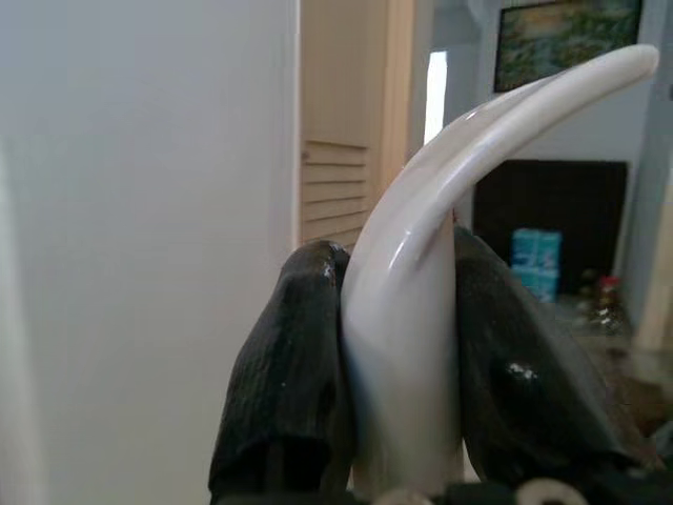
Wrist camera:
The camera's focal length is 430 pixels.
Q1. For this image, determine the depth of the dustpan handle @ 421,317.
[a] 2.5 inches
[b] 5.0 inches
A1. a

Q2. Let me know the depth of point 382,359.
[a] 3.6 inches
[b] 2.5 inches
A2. b

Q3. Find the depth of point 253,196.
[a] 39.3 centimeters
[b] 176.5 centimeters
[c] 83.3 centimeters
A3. c

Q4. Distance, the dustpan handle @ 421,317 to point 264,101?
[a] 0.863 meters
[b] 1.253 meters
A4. a

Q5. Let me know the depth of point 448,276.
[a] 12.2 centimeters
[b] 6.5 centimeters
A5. b

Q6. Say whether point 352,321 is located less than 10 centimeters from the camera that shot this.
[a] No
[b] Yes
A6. b

